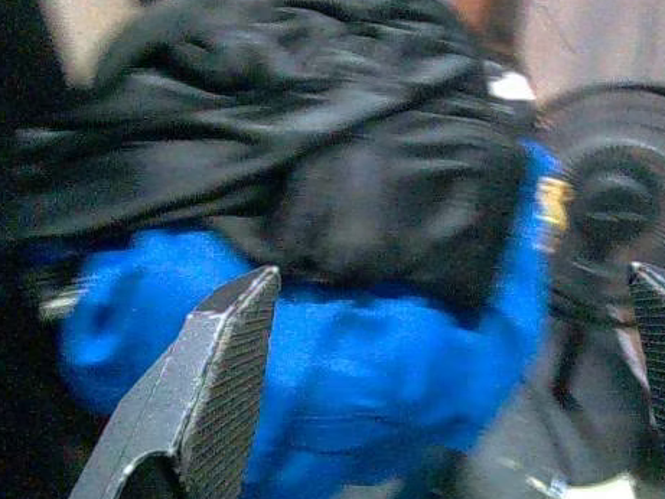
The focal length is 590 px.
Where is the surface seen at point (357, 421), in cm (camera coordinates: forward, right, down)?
(27.1, 1.2, 7.8)

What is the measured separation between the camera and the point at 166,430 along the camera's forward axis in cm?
7.3

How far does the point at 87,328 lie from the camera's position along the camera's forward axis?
0.282 meters

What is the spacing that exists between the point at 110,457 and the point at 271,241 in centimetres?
20.3

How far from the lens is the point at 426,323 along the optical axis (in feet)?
0.909

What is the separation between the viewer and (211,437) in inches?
3.17

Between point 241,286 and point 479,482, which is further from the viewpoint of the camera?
point 479,482

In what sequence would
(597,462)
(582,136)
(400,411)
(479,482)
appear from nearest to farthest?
(400,411), (479,482), (582,136), (597,462)

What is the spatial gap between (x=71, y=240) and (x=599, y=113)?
60.2 cm

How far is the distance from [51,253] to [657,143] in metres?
0.649

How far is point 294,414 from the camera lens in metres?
0.265

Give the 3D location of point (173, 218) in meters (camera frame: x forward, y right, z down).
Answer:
(0.278, -0.073, -0.015)

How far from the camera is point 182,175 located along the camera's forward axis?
27.6 centimetres

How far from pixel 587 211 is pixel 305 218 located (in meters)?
0.547

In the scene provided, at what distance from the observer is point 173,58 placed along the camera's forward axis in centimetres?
31.9

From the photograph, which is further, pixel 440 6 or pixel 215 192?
pixel 440 6

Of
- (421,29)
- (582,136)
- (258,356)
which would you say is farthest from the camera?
(582,136)

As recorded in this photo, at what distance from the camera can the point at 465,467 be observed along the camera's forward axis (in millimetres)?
545

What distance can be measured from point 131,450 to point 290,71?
0.253 meters

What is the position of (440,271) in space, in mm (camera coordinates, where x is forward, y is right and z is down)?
(273, 51, 10)

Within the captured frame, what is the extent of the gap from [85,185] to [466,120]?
200 mm

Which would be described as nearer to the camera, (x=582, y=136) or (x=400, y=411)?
(x=400, y=411)

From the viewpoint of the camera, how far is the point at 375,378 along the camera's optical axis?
0.873 ft
